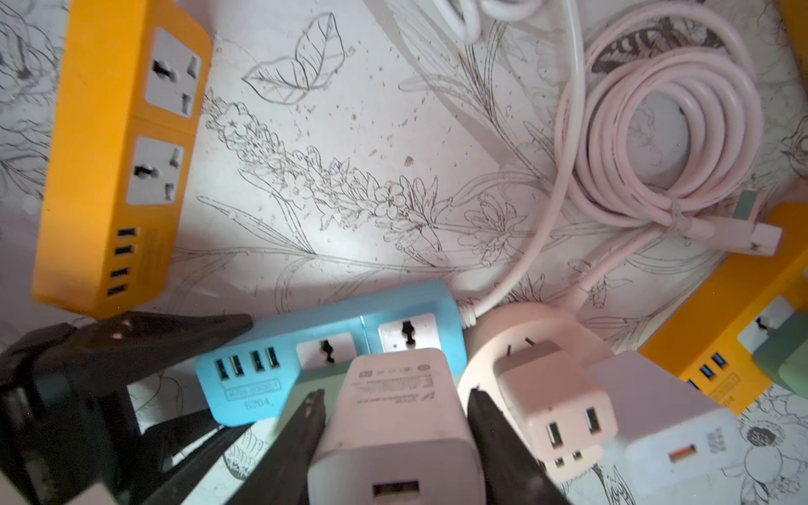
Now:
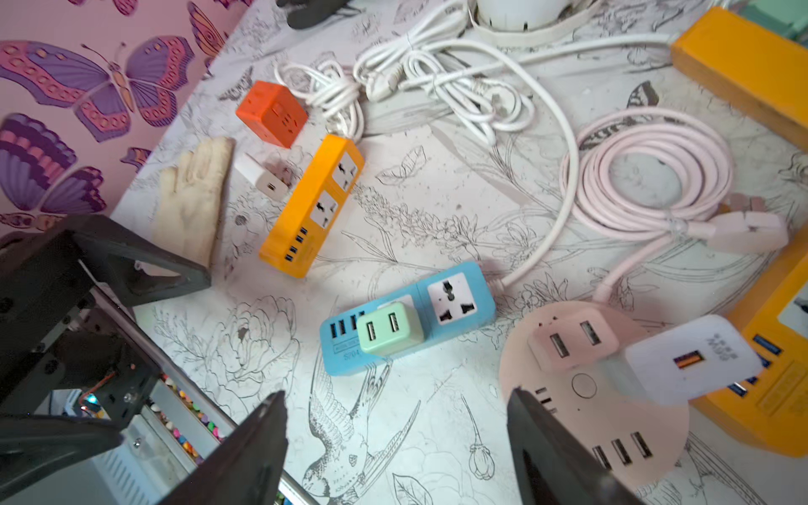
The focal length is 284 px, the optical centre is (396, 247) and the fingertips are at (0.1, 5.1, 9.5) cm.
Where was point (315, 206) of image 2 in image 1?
[132, 176]
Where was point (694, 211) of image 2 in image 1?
[701, 204]
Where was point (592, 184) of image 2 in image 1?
[604, 149]
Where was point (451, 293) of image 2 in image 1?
[412, 338]
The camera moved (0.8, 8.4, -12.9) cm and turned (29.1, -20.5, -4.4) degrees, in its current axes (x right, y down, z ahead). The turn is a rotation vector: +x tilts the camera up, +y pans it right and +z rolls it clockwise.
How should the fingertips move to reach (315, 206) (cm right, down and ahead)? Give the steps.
Match in image 1: (132, 176)
Lens distortion: small
With the camera's turn undone = (132, 176) rotated by (-29.1, 20.5, 4.4) degrees = (280, 311)
Parallax in y = 311 - 206 = 105 px
Pixels from centre = 311 - 247 = 64 px
Depth = (focal length × move down - pixels from centre × move ahead) / parallax = (284 × 8.4 - 64 × (-12.9)) / 105 = (2385.6 - (-825.6)) / 105 = 3211.2 / 105 = 30.6 cm
Right of the camera ≈ -8.7 cm
Down from the camera ≈ -4.1 cm
Offset = (right, down, depth) - fingertips = (-8.7, -4.1, 30.6) - (0.1, 5.1, 9.5) = (-8.8, -9.2, 21.1) cm
Between the fingers? no
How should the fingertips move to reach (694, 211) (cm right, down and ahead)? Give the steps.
Match in image 1: (701, 204)
Lens distortion: small
With the camera's turn undone = (701, 204) rotated by (-29.1, 20.5, 4.4) degrees = (1155, 438)
Parallax in x = 1155 - 694 = 461 px
Pixels from centre = 1155 - 396 = 759 px
Depth = (focal length × move right - pixels from centre × move ahead) / parallax = (284 × 0.8 - 759 × (-12.9)) / 461 = (227.2 - (-9791.1)) / 461 = 10018.3 / 461 = 21.7 cm
Right of the camera ≈ 22.8 cm
Down from the camera ≈ -2.5 cm
Offset = (right, down, depth) - fingertips = (22.8, -2.5, 21.7) - (0.1, 5.1, 9.5) = (22.7, -7.6, 12.2) cm
Between the fingers? no
